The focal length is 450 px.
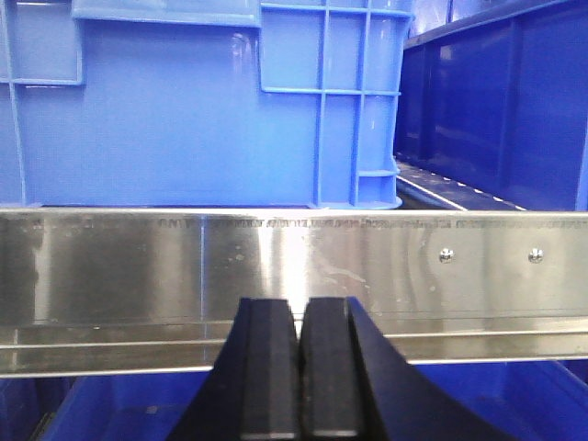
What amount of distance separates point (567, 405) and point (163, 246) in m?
0.816

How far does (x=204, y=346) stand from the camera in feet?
0.878

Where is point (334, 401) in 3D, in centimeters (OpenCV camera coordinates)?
(0.7, 3.4, 7.9)

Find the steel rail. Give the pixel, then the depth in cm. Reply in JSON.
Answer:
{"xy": [294, 266], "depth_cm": 27.6}

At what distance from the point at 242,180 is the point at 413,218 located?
4.57 inches

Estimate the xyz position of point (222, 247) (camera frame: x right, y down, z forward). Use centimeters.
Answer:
(-4.2, 2.4, 26.7)

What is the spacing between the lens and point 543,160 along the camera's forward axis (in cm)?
35.1

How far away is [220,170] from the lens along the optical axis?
308mm

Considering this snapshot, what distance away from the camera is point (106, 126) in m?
0.292

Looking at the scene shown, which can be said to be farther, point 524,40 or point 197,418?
point 524,40

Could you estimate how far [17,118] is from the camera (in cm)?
27.5

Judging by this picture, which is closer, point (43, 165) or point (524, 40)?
point (43, 165)

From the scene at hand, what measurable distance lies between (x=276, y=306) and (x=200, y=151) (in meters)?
0.213

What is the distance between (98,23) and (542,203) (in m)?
0.327

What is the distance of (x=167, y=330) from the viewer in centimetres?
26.5

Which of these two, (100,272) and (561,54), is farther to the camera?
(561,54)

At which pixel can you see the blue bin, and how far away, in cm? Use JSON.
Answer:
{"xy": [184, 118], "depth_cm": 29.6}

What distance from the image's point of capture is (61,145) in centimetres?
28.8

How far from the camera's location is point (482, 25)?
1.412 feet
